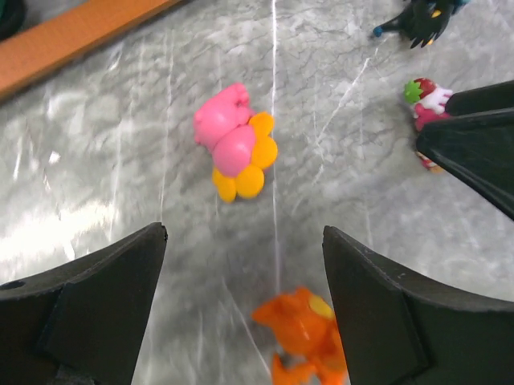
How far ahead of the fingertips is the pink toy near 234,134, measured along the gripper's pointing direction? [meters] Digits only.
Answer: 0.057
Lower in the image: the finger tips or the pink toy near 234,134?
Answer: the finger tips
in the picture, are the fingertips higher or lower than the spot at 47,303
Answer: higher
